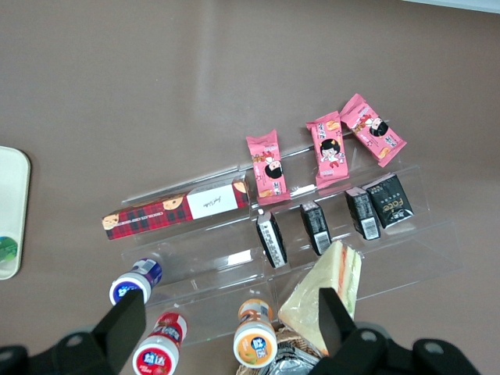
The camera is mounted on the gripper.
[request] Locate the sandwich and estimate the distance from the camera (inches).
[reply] <306, 301>, 16 inches
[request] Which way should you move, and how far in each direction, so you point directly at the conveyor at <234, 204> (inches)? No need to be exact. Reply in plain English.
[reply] I can't see the conveyor here.
